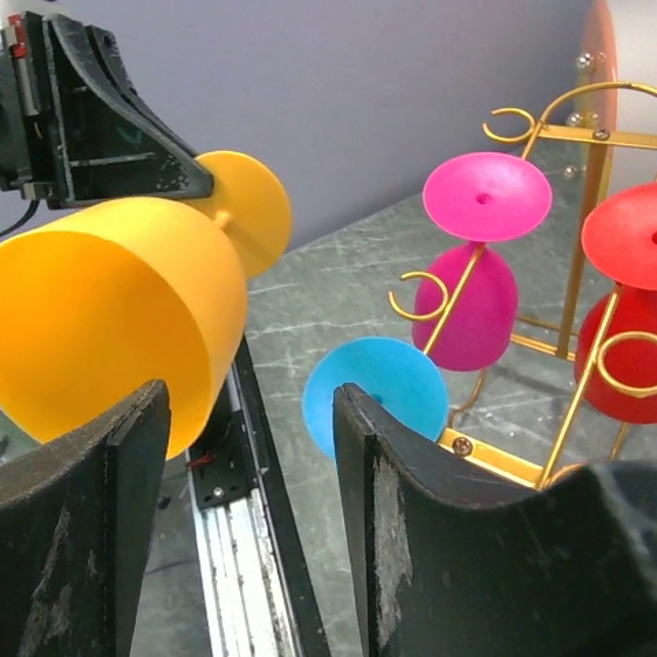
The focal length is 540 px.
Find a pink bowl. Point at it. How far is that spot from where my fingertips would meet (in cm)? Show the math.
Where the fingertips would meet: pixel (260, 385), depth ≈ 14.9 cm
Pink bowl: pixel (483, 196), depth ≈ 33.7 cm
Forward = object depth - fingertip depth = 33.7 - 14.9 = 18.8 cm
Right of the fingertips ≈ 13.6 cm
Down from the fingertips ≈ -9.7 cm
Total distance = √(forward² + right² + down²) = √(18.8² + 13.6² + (-9.7)²) = 25.1 cm
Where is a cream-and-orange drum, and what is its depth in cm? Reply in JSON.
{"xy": [641, 40], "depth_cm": 49.0}
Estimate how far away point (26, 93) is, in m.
0.280
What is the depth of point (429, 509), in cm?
6.3
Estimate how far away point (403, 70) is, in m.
0.708
